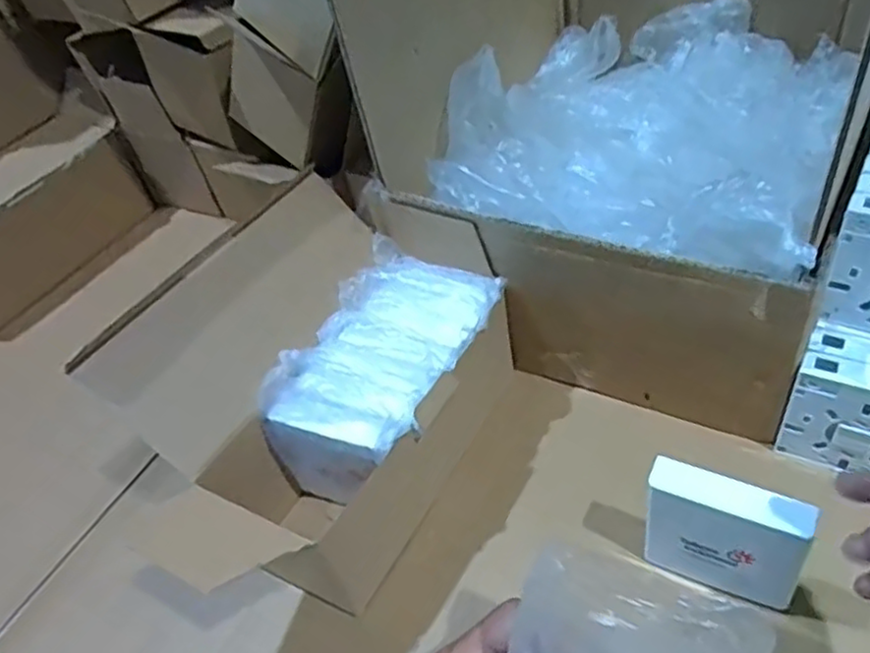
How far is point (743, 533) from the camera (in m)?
0.377
